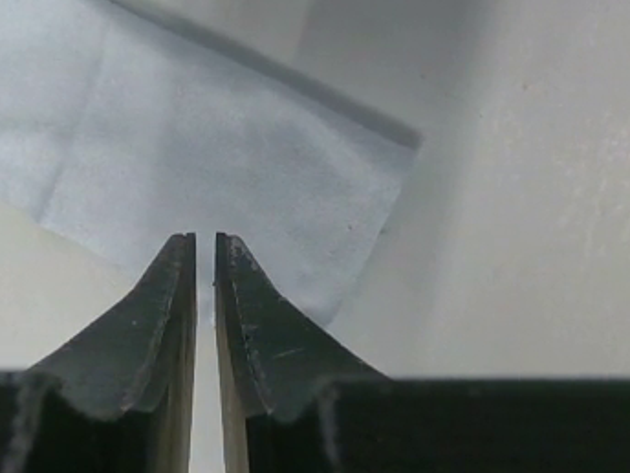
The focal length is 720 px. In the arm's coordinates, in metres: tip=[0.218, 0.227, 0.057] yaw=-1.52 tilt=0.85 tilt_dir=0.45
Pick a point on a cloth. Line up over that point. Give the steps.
Cloth: at (130, 136)
Where the gripper would land: (265, 218)
Gap right in the picture ~ -0.038 m
Gap up in the picture ~ 0.020 m
Picture right, in the arm's axes = (cos(yaw), sin(yaw)) = (cos(-1.52), sin(-1.52)) = (0.051, -0.999)
Picture up, in the arm's axes = (-sin(yaw), cos(yaw)) = (0.999, 0.051)
Move = gap right * picture right + gap up * picture up = -0.038 * (0.051, -0.999) + 0.020 * (0.999, 0.051) = (0.018, 0.039) m
Target = tip + move = (0.218, 0.227) + (0.018, 0.039) = (0.236, 0.266) m
Length of the move = sqrt(0.018**2 + 0.039**2) = 0.043 m
Already lined up (within 0.02 m)? 0.043 >= 0.02, so no
